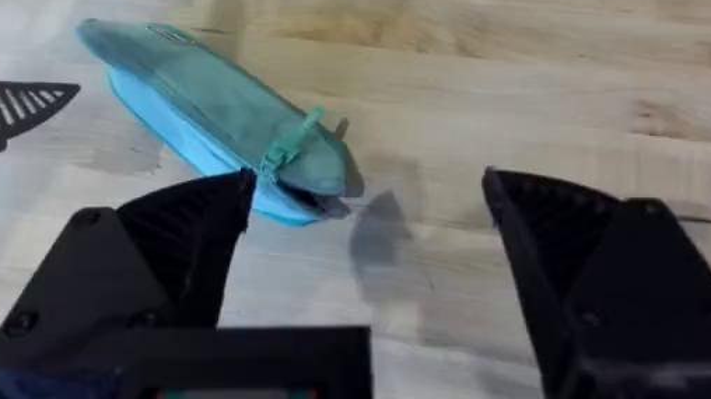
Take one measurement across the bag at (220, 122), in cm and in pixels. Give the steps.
Physical size ~ 22.0 cm
Edge pixels: (89, 50), (356, 196)
Size in the image = sqrt((356 - 89)**2 + (196 - 50)**2) = 304 px
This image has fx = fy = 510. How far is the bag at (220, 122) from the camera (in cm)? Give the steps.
Depth = focal length * physical size / size in the image = 510 * 22.0 / 304 = 36.9 cm
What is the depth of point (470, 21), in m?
0.42
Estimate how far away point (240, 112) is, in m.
0.35
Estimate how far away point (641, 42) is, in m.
0.40
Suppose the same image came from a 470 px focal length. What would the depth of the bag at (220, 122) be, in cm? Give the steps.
Depth = focal length * physical size / size in the image = 470 * 22.0 / 304 = 34.0 cm
